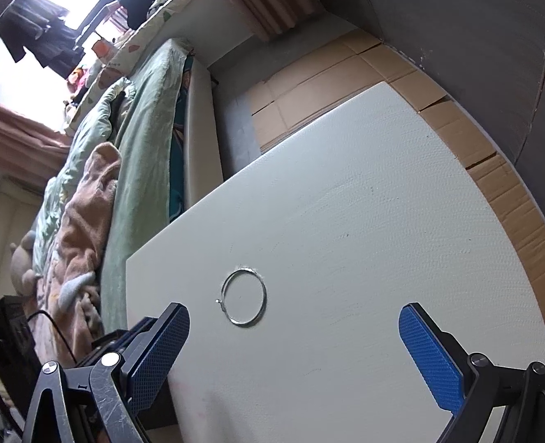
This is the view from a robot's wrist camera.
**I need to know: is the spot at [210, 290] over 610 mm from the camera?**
no

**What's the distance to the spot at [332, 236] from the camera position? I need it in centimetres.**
about 18.9 cm

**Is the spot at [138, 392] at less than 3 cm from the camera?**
no

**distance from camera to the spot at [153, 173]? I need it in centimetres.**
about 54.2 cm

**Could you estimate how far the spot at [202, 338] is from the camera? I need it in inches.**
about 9.0 in

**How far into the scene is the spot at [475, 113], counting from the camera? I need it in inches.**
about 19.9 in

